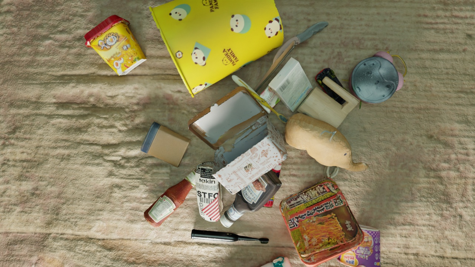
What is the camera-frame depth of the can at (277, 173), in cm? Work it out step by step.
Edges: (278, 164), (268, 207)
Physical span across the line of sight ≈ 11.9 cm
Apparent span = √((278 - 268)² + (207 - 164)²) = 44 px
Focal length ≈ 340 px
Distance = focal length · physical span / apparent span = 340 · 11.9 / 44 = 92.0 cm
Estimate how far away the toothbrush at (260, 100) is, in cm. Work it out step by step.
Edges: (231, 75), (286, 122)
Physical span across the line of sight ≈ 18.2 cm
Apparent span = √((286 - 231)² + (122 - 75)²) = 72 px
Distance = focal length · physical span / apparent span = 340 · 18.2 / 72 = 85.9 cm
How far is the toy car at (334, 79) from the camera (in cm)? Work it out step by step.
Edges: (320, 70), (344, 103)
Physical span across the line of sight ≈ 10.7 cm
Apparent span = √((344 - 320)² + (103 - 70)²) = 41 px
Distance = focal length · physical span / apparent span = 340 · 10.7 / 41 = 88.7 cm
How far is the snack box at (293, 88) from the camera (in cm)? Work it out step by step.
Edges: (303, 70), (280, 98)
Physical span across the line of sight ≈ 9.2 cm
Apparent span = √((303 - 280)² + (98 - 70)²) = 36 px
Distance = focal length · physical span / apparent span = 340 · 9.2 / 36 = 86.9 cm
